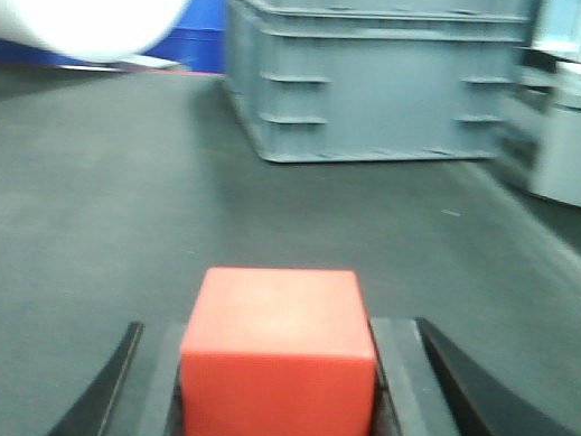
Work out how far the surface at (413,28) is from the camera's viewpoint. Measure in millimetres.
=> 833 millimetres
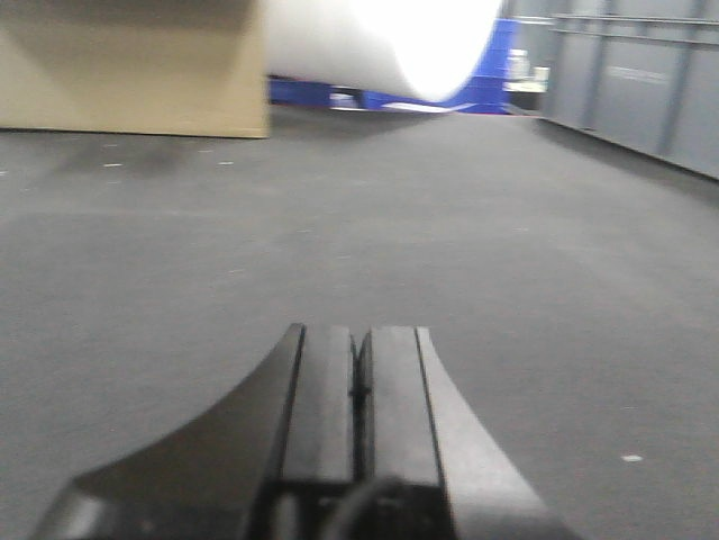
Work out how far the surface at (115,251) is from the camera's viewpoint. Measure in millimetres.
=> 489 millimetres
